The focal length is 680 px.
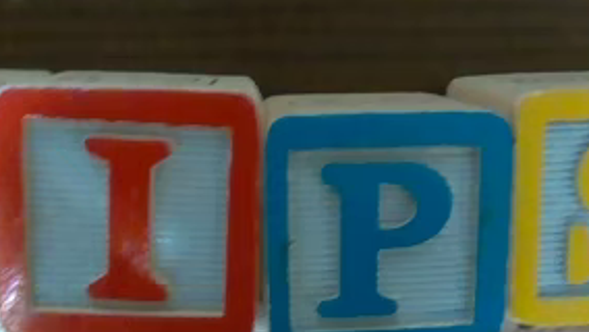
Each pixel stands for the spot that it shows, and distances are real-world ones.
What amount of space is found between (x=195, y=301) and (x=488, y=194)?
0.120ft

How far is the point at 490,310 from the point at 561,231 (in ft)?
0.043

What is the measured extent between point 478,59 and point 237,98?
4.9 centimetres

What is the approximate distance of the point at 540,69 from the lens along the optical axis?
0.108m

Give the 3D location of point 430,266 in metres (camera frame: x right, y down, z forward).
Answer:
(0.016, 0.012, 0.080)

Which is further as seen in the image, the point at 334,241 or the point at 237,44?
the point at 237,44

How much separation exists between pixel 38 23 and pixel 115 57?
0.012 metres

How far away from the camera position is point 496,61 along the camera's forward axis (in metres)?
0.108

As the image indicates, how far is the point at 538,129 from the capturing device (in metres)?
0.079

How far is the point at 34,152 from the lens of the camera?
0.246 ft

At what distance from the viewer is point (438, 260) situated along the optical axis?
0.262 ft

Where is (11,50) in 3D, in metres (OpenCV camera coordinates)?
(-0.043, -0.017, 0.103)

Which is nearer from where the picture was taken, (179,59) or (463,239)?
(463,239)

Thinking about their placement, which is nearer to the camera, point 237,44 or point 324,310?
point 324,310

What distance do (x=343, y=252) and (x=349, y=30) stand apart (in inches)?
1.62

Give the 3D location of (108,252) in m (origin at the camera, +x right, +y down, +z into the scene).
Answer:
(-0.021, 0.010, 0.077)

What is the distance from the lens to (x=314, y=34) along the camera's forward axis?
0.105 metres

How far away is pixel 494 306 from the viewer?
0.081 m

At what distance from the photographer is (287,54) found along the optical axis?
0.106m

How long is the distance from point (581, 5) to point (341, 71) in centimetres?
4.0

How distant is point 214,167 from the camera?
0.077 metres
